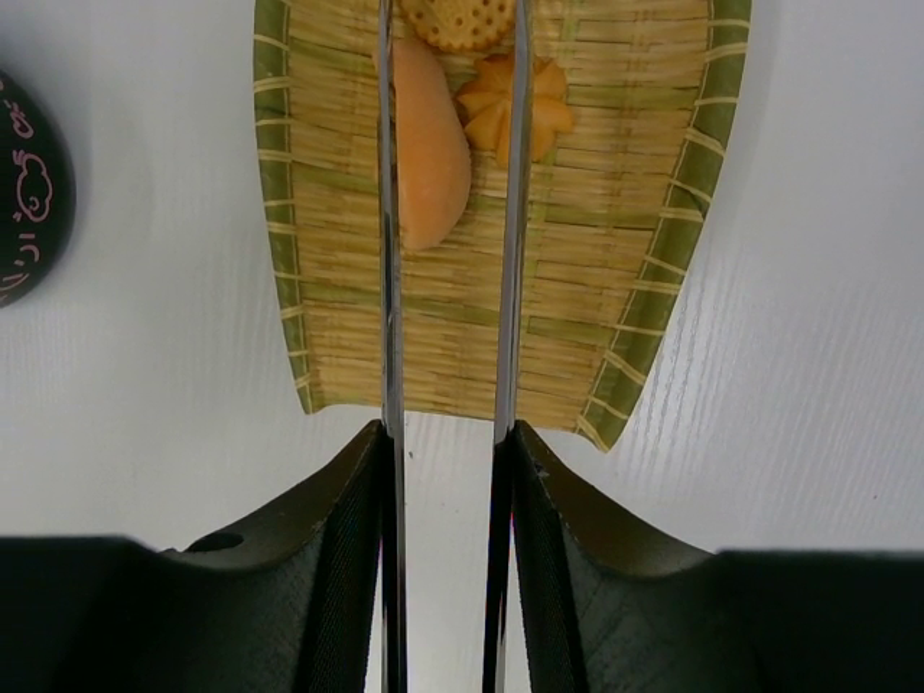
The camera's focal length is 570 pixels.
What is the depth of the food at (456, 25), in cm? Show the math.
Real size ≈ 3.7 cm
Edges: (412, 25), (511, 25)
Size in the image = 511 - 412 = 99 px
Distance = focal length * real size / size in the image = 570 * 3.7 / 99 = 21.3 cm
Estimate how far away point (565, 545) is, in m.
0.075
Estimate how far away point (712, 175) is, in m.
0.192
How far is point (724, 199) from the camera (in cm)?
22.5
